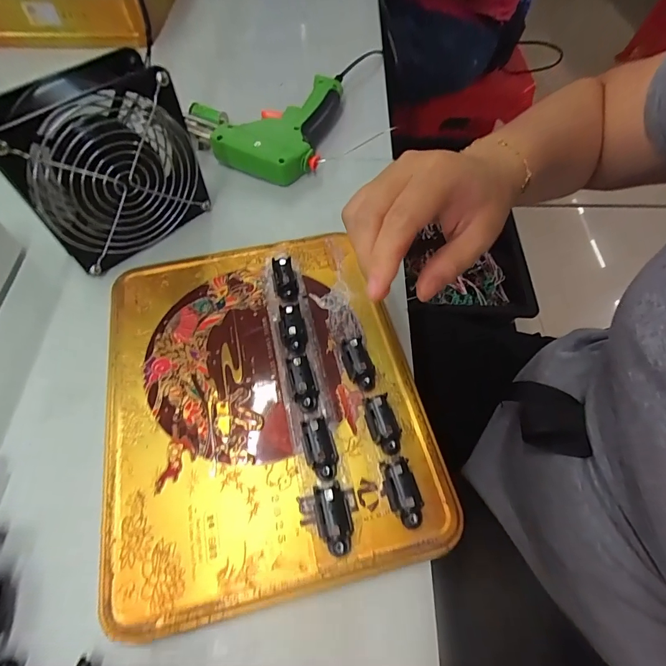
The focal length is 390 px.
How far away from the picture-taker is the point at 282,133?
1.221 ft

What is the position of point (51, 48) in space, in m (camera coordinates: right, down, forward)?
(-0.367, -0.372, 0.511)

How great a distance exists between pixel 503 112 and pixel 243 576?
1185mm

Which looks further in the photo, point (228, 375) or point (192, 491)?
point (228, 375)

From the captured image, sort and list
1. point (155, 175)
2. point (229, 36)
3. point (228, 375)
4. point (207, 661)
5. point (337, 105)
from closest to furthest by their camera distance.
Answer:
1. point (207, 661)
2. point (228, 375)
3. point (155, 175)
4. point (337, 105)
5. point (229, 36)

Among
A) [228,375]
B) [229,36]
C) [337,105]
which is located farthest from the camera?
[229,36]

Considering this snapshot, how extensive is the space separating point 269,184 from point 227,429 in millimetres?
239

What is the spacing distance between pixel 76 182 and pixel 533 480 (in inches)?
16.80

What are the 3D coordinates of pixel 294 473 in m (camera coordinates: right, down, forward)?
(-0.022, 0.081, 0.225)

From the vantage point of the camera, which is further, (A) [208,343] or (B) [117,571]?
(A) [208,343]

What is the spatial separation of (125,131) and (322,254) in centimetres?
15.9

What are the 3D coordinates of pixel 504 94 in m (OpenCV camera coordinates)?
(0.428, -0.596, 0.977)

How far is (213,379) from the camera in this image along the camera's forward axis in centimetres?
25.6

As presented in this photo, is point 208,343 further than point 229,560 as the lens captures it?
Yes

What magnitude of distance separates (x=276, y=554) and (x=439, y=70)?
105.4 cm

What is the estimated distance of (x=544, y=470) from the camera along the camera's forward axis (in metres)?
0.342

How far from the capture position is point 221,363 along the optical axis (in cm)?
26.3

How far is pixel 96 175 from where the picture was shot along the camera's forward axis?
0.263 m

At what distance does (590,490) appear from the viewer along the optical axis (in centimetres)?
31.4

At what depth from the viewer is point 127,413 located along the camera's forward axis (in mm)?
246

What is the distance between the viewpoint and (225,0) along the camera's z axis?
0.665 meters

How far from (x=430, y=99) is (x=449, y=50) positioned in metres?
0.101

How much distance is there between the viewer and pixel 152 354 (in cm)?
26.5
